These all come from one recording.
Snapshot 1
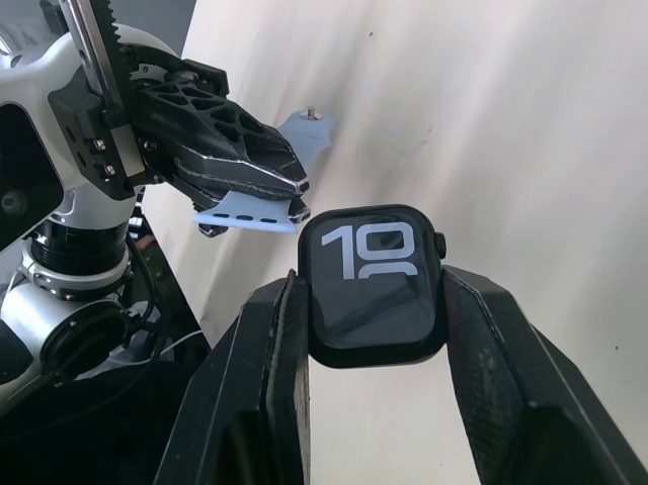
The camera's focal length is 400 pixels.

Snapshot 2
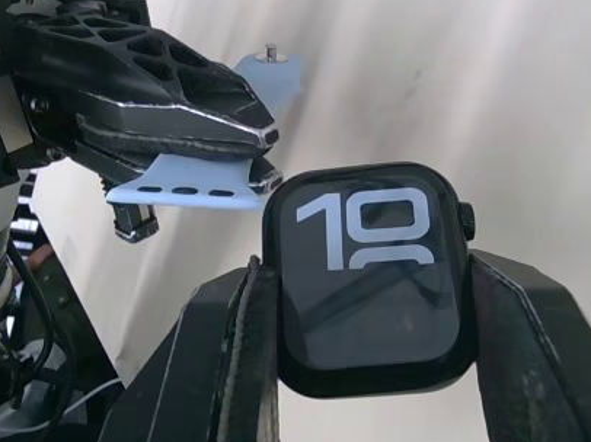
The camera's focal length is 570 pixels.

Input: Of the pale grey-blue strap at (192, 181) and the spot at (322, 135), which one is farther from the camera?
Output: The spot at (322, 135), I'd say.
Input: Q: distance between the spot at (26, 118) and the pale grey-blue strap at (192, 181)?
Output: It's about 2.3 in.
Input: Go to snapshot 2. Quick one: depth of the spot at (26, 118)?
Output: The spot at (26, 118) sits about 5.8 in away.
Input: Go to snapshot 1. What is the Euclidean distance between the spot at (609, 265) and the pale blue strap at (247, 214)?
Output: It's about 4.5 in.
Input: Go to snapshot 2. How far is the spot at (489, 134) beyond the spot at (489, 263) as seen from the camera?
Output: Close to 3.4 in.
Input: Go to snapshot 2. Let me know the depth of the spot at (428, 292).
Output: It's about 3.6 in away.
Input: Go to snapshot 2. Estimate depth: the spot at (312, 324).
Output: The camera is 3.7 in from the spot at (312, 324).
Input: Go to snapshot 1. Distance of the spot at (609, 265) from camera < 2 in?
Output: no
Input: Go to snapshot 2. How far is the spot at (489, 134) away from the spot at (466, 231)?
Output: approx 3.4 in
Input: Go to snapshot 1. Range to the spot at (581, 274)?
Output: I'd say 5.3 in.
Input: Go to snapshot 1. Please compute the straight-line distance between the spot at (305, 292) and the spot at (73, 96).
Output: It's about 4.4 in.
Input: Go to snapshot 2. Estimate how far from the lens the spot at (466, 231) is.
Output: The depth is 4.0 in.
